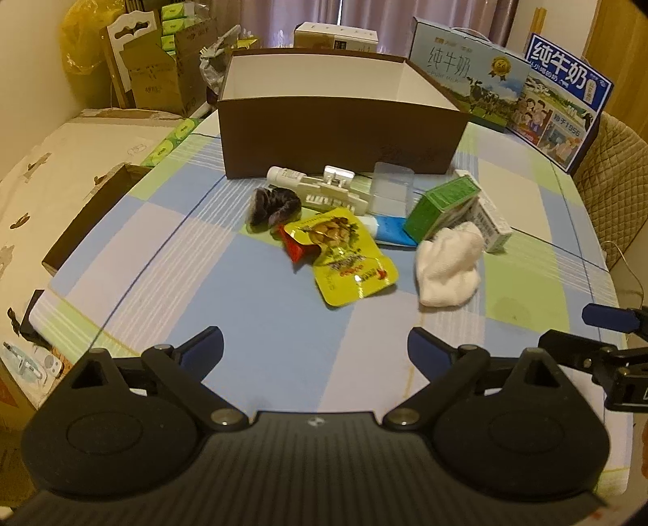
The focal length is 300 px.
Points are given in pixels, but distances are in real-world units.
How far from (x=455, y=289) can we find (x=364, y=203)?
14.2 centimetres

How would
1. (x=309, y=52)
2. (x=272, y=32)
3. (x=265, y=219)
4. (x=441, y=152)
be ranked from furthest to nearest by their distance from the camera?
1. (x=272, y=32)
2. (x=309, y=52)
3. (x=441, y=152)
4. (x=265, y=219)

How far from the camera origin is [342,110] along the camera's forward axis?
0.335 metres

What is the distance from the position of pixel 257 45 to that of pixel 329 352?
1.212m

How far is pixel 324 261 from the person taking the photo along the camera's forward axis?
297mm

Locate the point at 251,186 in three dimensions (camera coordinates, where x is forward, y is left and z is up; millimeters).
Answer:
(389, 85, 94)

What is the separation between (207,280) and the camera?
29.3 centimetres

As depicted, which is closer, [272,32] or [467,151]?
[467,151]

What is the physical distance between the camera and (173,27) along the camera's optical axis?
3.297ft

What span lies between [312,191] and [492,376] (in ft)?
0.996

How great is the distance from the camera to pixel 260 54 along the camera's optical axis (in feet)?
1.494

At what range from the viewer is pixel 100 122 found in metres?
1.035

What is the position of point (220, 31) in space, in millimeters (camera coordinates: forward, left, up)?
(1385, 574, 1366)

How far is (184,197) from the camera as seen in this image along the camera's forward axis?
1.204 feet

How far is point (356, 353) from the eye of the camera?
0.262m

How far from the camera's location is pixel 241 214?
1.165 ft

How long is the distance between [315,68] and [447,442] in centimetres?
59.9

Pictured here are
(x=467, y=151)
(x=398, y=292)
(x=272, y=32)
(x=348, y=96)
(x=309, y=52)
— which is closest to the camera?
(x=398, y=292)

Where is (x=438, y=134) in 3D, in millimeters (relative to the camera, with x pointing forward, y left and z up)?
(379, -174, 174)

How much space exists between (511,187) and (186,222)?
533 mm

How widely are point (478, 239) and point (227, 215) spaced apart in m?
0.290

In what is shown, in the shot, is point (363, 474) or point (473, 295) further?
point (473, 295)

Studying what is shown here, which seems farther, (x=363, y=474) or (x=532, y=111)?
(x=532, y=111)
